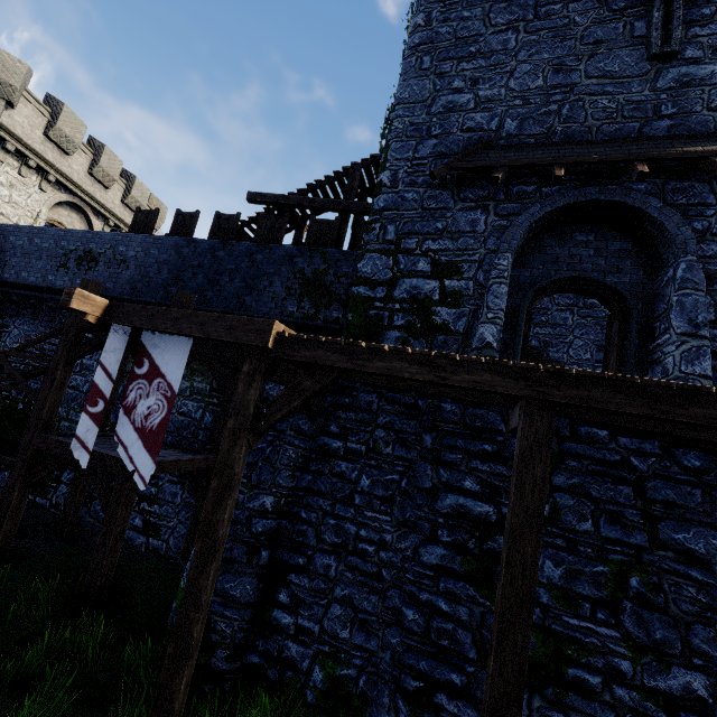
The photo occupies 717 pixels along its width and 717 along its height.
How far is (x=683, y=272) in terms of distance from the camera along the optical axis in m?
6.37

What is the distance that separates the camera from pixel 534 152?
7.53 meters

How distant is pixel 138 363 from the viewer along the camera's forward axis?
6598 mm

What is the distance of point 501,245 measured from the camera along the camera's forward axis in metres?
7.61

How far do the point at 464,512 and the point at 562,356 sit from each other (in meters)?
10.5

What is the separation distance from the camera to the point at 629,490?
5.69 meters

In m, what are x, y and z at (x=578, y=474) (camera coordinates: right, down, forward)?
(3.64, 1.92, 5.93)

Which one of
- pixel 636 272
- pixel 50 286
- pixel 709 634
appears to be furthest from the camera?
pixel 50 286

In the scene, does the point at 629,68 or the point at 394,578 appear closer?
the point at 394,578

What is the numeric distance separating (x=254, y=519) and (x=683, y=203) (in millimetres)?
10004

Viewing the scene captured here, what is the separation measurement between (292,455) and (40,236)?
1568cm

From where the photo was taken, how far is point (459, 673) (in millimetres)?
5297

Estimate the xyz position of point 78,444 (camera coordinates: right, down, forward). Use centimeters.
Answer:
(-487, 149, 625)

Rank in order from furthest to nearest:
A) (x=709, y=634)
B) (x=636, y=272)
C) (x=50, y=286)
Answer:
(x=50, y=286) > (x=636, y=272) > (x=709, y=634)

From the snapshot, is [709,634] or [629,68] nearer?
[709,634]

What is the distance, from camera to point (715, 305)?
6246mm

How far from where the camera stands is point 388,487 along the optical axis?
6707 millimetres

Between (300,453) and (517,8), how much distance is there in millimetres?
11926

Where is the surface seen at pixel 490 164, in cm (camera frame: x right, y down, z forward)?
(272, -401, 739)

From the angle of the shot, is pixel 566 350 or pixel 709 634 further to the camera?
pixel 566 350

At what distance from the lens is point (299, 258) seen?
38.2 ft

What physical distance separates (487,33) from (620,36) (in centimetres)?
297

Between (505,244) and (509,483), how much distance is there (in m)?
4.80
